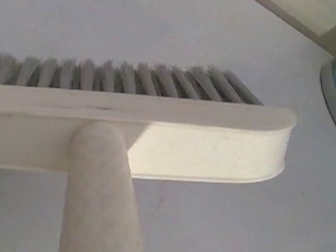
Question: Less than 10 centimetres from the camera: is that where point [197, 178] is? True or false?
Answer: false

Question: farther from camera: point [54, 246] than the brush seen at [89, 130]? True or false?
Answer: true

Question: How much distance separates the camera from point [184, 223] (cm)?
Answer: 36.8 centimetres.

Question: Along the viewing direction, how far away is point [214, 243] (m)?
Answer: Roughly 0.382 metres.

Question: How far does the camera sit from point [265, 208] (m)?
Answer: It's roughly 0.457 metres from the lens.

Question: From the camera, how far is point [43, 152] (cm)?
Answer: About 17.7 centimetres from the camera.

